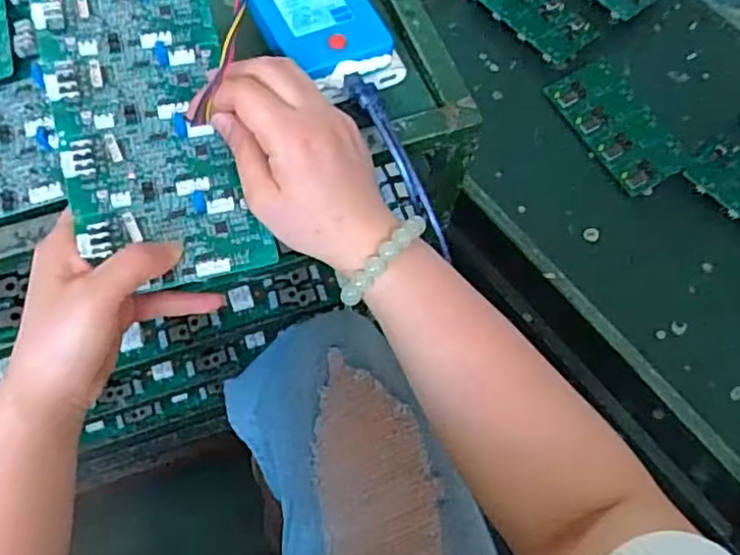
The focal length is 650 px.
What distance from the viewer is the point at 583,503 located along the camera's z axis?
35.4 centimetres

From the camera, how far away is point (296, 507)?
543 mm

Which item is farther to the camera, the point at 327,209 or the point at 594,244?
the point at 594,244

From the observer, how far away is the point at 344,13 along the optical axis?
16.37 inches

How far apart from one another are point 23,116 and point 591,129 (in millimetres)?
722

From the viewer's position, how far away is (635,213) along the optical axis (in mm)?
849

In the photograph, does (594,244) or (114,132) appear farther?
(594,244)

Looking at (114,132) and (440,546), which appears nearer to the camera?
(114,132)

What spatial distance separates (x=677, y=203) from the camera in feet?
2.799

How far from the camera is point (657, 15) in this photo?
0.990 meters

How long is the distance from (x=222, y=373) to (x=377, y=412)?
240mm

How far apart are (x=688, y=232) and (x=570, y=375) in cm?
23.7

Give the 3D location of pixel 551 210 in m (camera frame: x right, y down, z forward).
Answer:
(0.231, -0.086, 0.836)

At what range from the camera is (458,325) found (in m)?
0.365

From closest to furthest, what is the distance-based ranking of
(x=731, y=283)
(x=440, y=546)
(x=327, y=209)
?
(x=327, y=209)
(x=440, y=546)
(x=731, y=283)

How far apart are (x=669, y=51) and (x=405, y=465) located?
0.790m

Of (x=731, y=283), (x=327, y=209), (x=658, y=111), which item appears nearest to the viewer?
(x=327, y=209)

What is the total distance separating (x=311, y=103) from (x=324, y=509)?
326mm

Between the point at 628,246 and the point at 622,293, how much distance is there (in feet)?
0.206

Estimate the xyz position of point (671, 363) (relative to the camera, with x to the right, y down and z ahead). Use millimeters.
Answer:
(351, 99, 775)

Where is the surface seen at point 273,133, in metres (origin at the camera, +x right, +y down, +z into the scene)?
(-0.051, -0.076, 0.340)

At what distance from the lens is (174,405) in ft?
2.596

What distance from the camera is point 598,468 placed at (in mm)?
363
